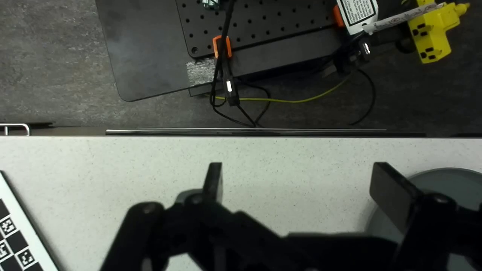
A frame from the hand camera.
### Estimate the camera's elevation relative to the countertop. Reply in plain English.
The camera is 17.7in above the countertop.

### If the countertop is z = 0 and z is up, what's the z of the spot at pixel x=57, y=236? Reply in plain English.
Relative to the countertop, the height of the spot at pixel x=57, y=236 is 0.0in.

